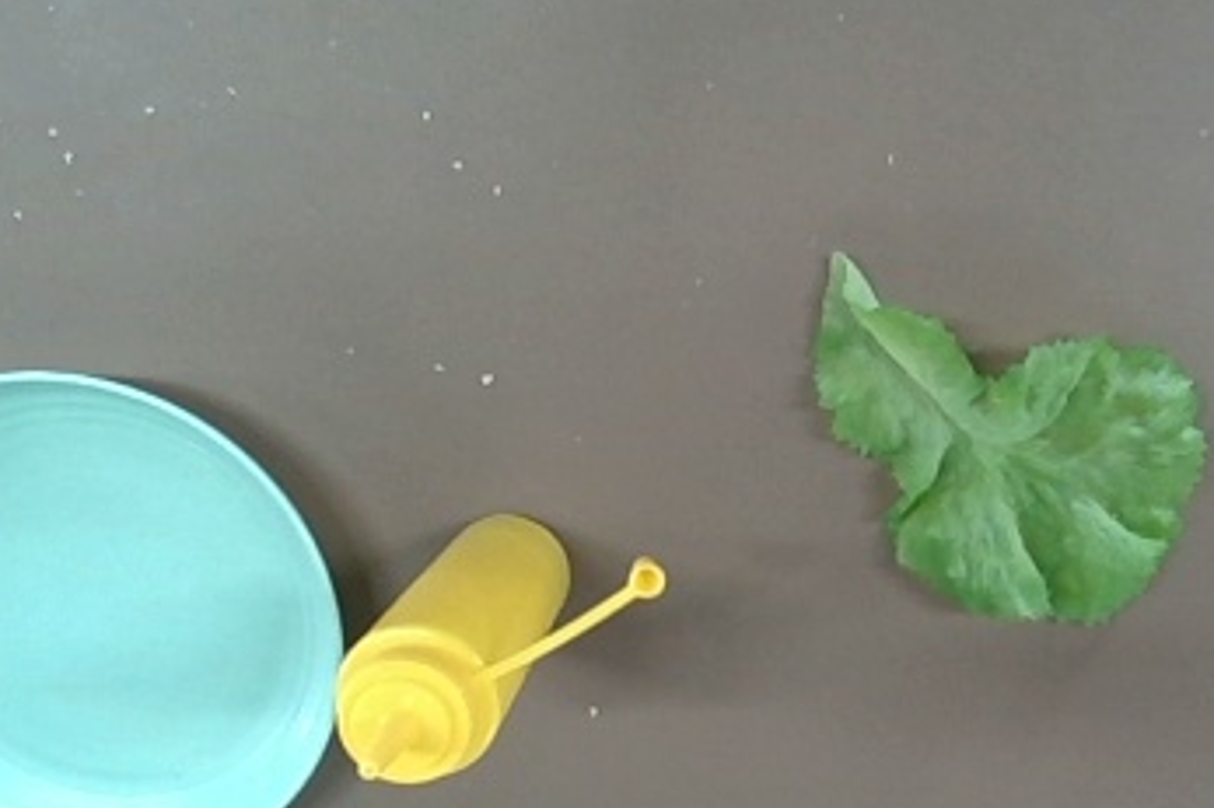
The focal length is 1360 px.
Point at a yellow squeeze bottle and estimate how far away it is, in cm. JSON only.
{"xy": [435, 676], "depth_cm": 37.8}
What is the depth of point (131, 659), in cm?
52.4
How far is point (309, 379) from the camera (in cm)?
50.3
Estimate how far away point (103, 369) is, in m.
0.500
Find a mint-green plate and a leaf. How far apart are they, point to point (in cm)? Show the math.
Mint-green plate: at (71, 610), depth ≈ 51.8 cm
Leaf: at (1051, 470), depth ≈ 51.0 cm
Difference across the image ≈ 37.9 cm
Depth difference = 51.8 - 51.0 = 0.8 cm
Total distance = sqrt(difference across the image^2 + depth difference^2) = sqrt(37.9^2 + 0.8^2) = 37.9 cm
